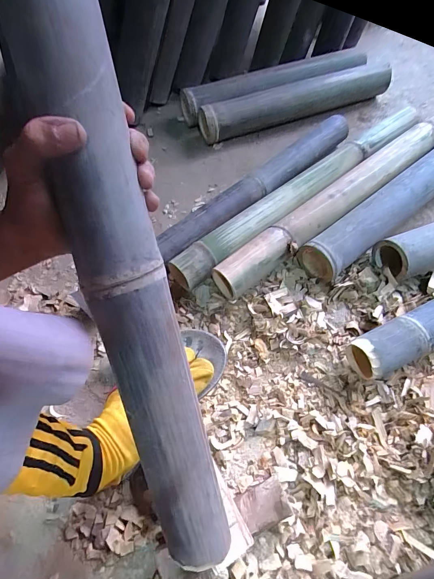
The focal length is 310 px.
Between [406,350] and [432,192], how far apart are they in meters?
0.308

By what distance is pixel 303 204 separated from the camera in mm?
542

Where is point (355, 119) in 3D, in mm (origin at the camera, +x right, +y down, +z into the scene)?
(309, -376, 696)

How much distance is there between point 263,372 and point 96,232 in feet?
1.146

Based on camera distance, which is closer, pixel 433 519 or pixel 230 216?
pixel 433 519

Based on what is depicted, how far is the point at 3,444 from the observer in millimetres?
210

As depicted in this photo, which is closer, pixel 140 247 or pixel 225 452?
pixel 140 247

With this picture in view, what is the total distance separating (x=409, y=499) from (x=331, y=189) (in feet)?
1.514

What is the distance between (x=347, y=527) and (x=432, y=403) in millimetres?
198

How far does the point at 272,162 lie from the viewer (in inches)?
22.99

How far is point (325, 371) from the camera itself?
476 mm

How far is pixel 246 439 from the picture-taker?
43.8cm

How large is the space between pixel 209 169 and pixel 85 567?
2.185ft

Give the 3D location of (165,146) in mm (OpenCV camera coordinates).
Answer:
(-118, -326, 713)

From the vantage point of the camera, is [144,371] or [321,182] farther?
[321,182]

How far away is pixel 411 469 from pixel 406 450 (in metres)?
0.022

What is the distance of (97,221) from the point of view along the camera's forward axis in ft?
0.692

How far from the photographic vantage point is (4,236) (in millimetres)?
228

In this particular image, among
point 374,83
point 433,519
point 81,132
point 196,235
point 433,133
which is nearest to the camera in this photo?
point 81,132

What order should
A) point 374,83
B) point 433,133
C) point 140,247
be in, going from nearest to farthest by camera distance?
point 140,247, point 433,133, point 374,83

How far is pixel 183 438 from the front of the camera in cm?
25.9

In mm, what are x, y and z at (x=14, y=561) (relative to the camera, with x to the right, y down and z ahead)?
(-245, 329, 379)

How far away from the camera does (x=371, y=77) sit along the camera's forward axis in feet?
2.200
